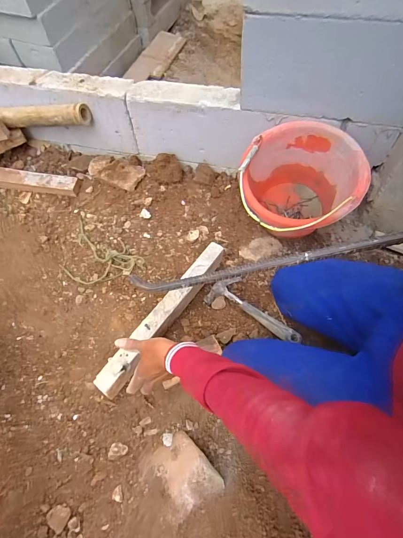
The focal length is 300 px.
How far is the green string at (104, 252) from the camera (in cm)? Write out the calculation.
Endpoints: (78, 228), (144, 267)
Actual size ≈ 21.1 cm
Apparent size = √((144 - 78)² + (267 - 228)²) = 77 px
Distance = focal length · actual size / apparent size = 300 · 21.1 / 77 = 82.2 cm
